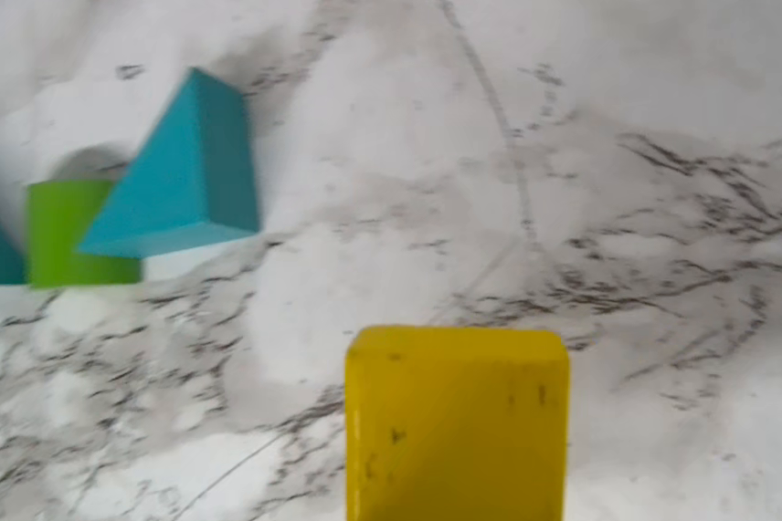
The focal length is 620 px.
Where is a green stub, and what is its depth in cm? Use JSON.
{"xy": [62, 202], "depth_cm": 18.2}
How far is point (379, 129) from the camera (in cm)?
18.3
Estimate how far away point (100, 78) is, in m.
0.202
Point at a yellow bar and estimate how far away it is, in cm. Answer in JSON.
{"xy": [458, 399], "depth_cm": 7.5}
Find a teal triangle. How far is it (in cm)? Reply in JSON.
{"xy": [184, 202], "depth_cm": 16.1}
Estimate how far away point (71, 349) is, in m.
0.197
